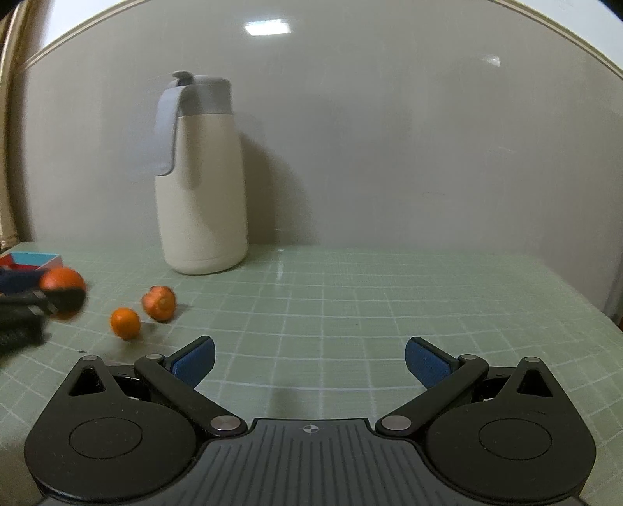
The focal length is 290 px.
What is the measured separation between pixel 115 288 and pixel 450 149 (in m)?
0.560

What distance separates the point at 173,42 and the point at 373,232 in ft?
1.716

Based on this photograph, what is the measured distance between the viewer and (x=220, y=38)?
37.4 cm

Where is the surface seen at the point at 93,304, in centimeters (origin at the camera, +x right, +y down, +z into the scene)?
(-27.0, 4.5, 29.0)

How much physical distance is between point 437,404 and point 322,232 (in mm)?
444

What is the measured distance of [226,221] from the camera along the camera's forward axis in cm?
36.4

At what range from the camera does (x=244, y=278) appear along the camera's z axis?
0.372m

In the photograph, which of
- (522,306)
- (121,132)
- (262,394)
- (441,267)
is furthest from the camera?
(121,132)

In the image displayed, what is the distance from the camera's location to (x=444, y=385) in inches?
2.79

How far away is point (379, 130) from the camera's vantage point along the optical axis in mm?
424

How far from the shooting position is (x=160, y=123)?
0.849ft

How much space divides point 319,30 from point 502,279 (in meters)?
0.496

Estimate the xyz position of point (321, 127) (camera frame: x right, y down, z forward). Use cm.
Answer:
(2.0, -22.8, 43.0)

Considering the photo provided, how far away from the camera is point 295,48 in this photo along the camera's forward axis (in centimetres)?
37.9

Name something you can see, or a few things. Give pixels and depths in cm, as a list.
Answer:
- green gridded table (351, 311): 30.3 cm

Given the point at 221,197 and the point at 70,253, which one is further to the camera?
the point at 70,253

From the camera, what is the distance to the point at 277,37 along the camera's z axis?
0.372 metres

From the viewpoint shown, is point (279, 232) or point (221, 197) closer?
point (221, 197)
